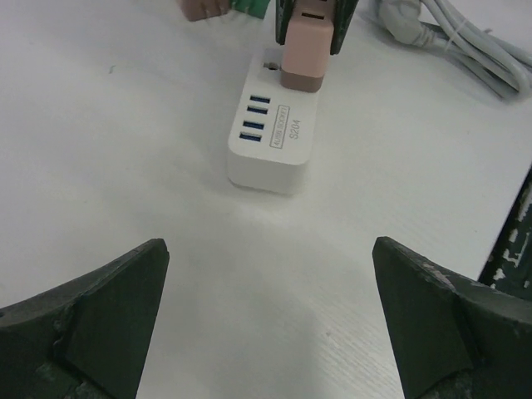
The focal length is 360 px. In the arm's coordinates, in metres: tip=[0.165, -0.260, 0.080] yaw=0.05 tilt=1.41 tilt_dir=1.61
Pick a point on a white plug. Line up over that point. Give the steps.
White plug: pixel (270, 140)
Where the gripper would land: (263, 294)
Offset right in the image ≈ 0.001 m
Offset up in the image ≈ 0.078 m
Image right, in the arm's axes = (cos(yaw), sin(yaw)) = (cos(0.05), sin(0.05)) = (0.999, 0.050)
Image up, in the arm's axes = (-sin(yaw), cos(yaw)) = (-0.050, 0.999)
Move = offset right × image right + offset up × image up = 0.001 × (0.999, 0.050) + 0.078 × (-0.050, 0.999) = (-0.003, 0.078) m
Target = tip + move = (0.165, -0.260) + (-0.003, 0.078) = (0.162, -0.182) m
Distance to move = √((-0.003)² + 0.078²) = 0.078 m
Lined up to begin with (within 0.02 m)? 0.078 ≥ 0.02, so no
